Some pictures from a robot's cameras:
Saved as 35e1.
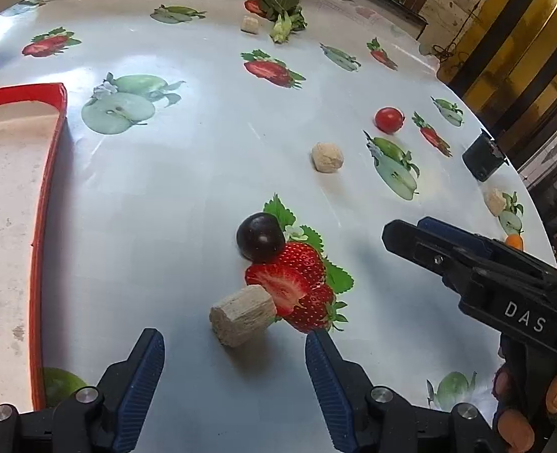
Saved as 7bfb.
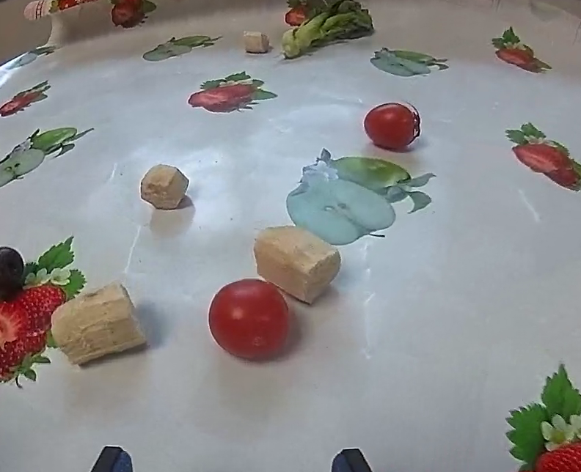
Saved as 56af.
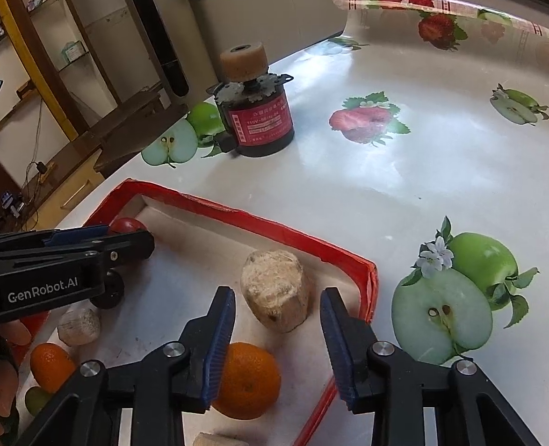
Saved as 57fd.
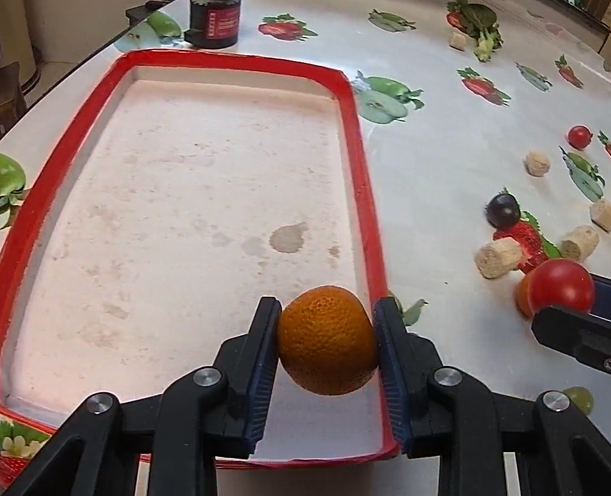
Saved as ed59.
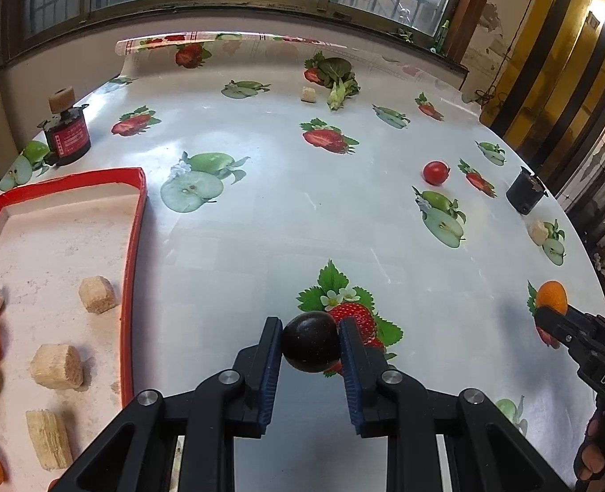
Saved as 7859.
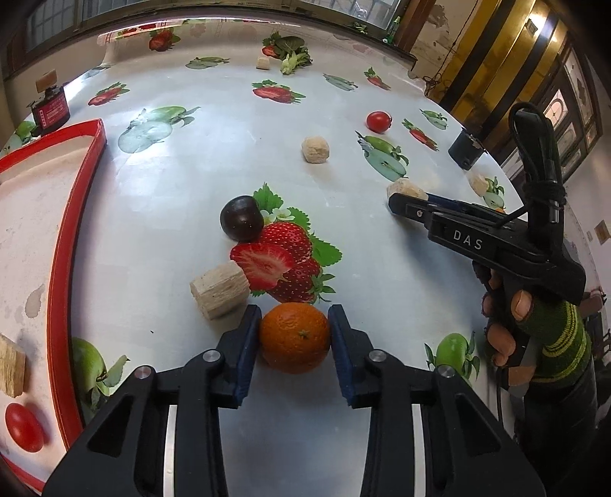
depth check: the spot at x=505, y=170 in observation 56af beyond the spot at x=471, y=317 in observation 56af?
yes
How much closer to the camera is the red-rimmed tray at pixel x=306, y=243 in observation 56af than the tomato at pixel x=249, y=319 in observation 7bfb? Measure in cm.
2.3
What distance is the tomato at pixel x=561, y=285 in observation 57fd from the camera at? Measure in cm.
12.5
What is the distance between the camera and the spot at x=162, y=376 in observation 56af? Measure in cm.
6.4
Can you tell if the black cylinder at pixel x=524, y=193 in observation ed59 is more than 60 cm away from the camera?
no
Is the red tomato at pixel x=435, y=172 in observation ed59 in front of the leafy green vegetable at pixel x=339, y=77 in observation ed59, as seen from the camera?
yes
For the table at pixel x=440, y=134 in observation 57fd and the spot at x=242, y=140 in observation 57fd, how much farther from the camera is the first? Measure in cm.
5.6
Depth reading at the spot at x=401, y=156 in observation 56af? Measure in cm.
20.4
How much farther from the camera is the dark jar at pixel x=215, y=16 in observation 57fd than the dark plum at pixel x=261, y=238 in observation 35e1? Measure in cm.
14.7
